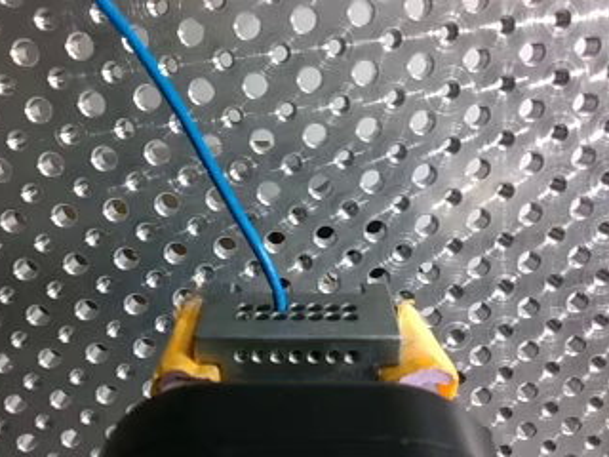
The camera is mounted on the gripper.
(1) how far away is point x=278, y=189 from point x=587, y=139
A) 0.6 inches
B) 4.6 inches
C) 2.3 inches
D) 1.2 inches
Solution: B
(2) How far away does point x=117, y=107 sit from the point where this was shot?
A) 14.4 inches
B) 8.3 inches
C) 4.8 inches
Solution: B
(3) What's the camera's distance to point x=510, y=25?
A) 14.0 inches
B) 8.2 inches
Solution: B
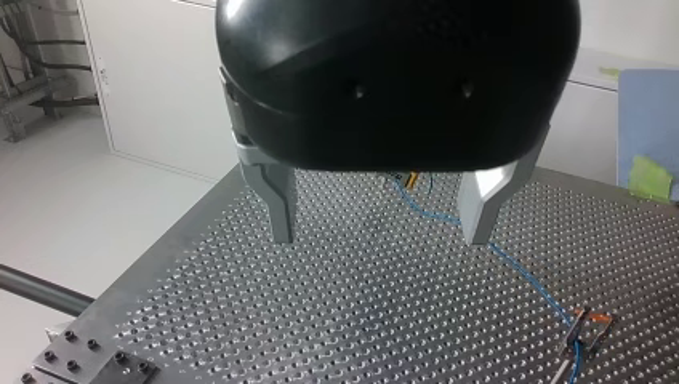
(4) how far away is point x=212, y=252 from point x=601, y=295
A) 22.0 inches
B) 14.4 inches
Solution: A
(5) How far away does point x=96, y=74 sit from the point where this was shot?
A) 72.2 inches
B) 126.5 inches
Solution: A
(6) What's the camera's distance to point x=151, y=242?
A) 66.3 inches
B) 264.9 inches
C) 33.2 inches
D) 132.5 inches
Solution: A
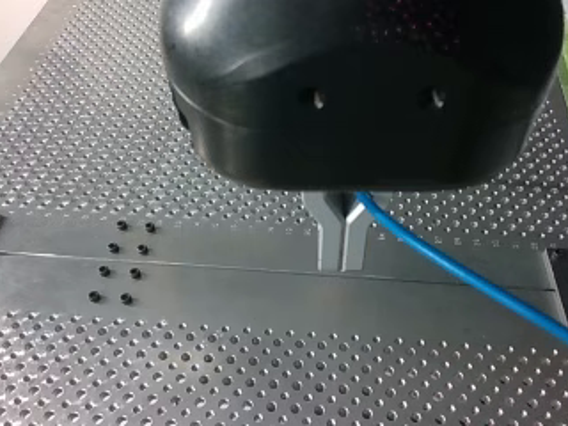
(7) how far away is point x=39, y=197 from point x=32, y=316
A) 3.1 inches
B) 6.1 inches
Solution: B
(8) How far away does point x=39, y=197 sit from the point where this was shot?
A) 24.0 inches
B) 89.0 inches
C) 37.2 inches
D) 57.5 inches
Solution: A
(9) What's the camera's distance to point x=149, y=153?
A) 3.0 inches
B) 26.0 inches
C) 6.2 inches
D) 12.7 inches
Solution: B
